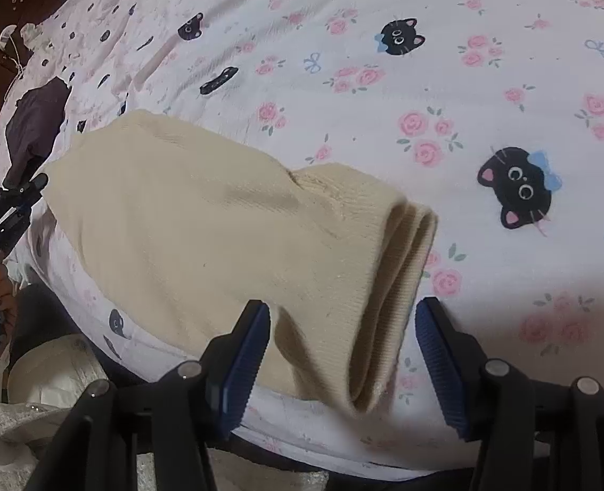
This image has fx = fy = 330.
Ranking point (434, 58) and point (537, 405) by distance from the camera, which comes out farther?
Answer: point (434, 58)
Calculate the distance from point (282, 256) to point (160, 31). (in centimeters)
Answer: 39.9 centimeters
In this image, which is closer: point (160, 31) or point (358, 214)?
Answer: point (358, 214)
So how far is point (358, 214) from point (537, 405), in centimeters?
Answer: 8.5 centimeters
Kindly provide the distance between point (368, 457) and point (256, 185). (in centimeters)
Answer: 16.7 centimeters
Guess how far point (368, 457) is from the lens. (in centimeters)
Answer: 16.6 centimeters
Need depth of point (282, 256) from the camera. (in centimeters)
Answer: 14.4 centimeters
